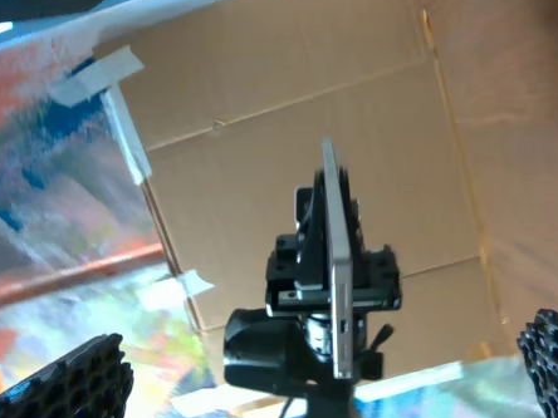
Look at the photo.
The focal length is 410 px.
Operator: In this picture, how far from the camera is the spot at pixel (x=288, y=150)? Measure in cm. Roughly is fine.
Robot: Around 76 cm.
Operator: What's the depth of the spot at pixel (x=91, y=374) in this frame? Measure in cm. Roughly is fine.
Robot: I'd say 9 cm.
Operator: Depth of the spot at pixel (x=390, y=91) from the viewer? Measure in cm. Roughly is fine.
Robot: 72 cm or so.
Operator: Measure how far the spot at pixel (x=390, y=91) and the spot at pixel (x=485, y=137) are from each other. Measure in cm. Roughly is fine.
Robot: 20 cm
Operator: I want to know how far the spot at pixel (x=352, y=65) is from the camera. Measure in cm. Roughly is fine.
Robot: Roughly 72 cm from the viewpoint.
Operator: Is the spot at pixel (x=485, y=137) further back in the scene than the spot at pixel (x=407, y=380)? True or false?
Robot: false
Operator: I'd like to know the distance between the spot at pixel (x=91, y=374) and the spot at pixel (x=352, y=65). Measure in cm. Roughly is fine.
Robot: approx 71 cm
